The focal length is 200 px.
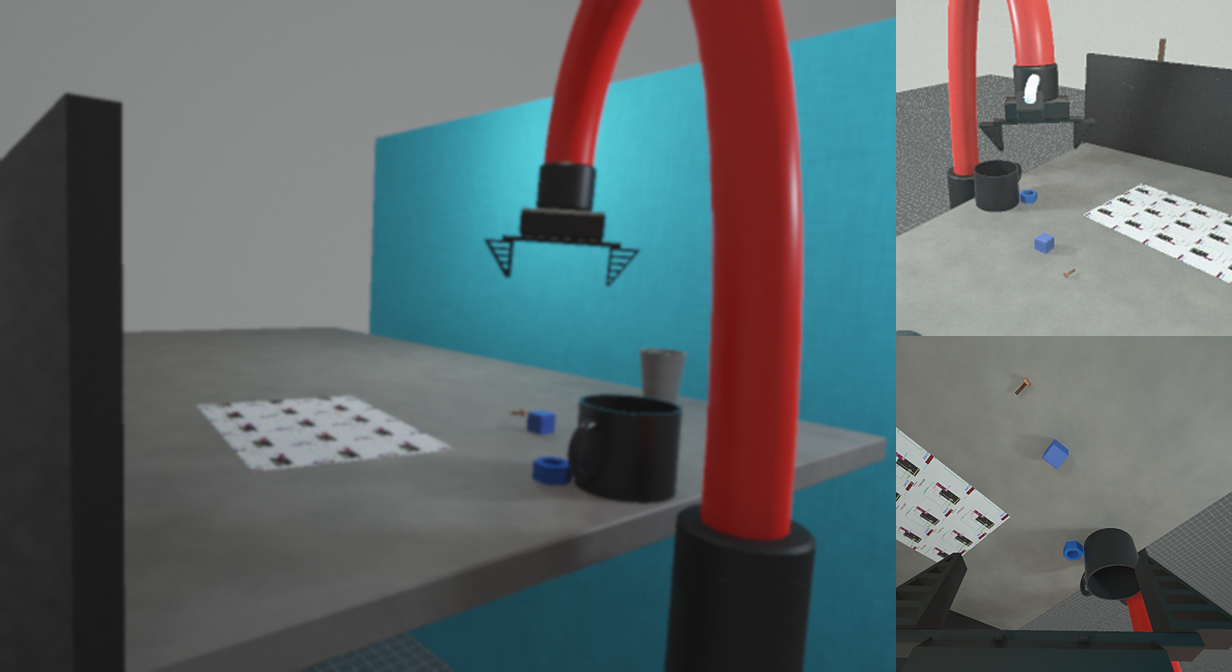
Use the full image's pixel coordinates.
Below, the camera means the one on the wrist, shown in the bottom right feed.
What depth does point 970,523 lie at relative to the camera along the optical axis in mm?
349

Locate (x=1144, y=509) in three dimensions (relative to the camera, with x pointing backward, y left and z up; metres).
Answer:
(-0.317, -0.126, -0.008)

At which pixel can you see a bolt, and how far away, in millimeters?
(1023, 386), 224 millimeters

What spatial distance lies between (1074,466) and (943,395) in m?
0.181

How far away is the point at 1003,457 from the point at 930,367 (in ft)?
0.399

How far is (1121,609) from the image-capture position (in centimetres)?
207.5

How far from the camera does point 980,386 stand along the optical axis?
23.1cm

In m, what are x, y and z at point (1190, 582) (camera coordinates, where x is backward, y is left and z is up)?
(-1.781, -1.121, -0.692)

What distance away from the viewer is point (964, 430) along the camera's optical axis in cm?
26.1

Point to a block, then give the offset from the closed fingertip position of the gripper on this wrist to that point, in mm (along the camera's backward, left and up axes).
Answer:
(1055,454), offset (-122, 2, 98)

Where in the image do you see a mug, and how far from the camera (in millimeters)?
(1106,554), 296 millimeters

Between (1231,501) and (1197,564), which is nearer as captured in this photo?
(1231,501)

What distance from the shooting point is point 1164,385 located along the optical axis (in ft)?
0.732

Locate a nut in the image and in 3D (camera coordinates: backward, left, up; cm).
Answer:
[1073, 554], at (-37.1, -1.7, -9.2)

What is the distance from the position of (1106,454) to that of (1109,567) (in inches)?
8.50

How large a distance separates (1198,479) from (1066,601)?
204.8 centimetres

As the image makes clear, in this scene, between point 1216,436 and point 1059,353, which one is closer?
point 1059,353

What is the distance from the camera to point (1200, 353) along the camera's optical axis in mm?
206

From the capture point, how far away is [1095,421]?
0.811 ft

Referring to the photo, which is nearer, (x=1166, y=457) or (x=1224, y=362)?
(x=1224, y=362)

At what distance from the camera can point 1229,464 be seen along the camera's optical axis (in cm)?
27.0
